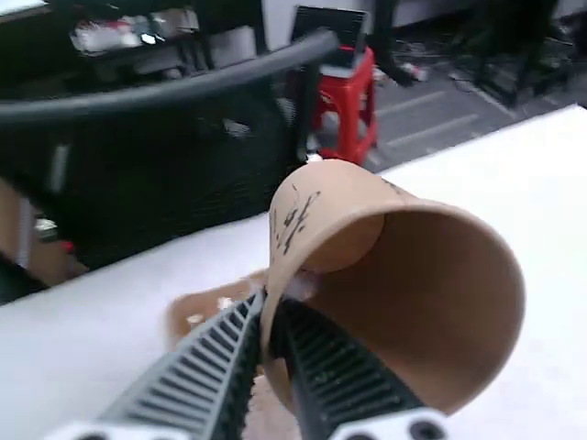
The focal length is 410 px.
Which object has the greater depth, point (389, 16) or the red stool at (353, 102)? Reply in plain English.

That would be point (389, 16).

Check whether the distance from the camera to point (455, 94) is below 3 meters. (Y/N)

Y

Distance of the red stool at (353, 102) relative to point (389, 16)? Reply in plain English.

1.03 meters or so.

Which is at less depth: point (581, 32) or point (71, 293)? Reply in plain English.

Point (71, 293) sits closer.

distance camera point (1, 94)
Reply in plain English.

Close to 1.16 meters.

How far does point (477, 66) lie from the point of view of this shot? Reply in plain English.

About 2.26 meters.

Report the depth value at point (334, 346). Reply in plain English.

It's about 0.10 meters away.

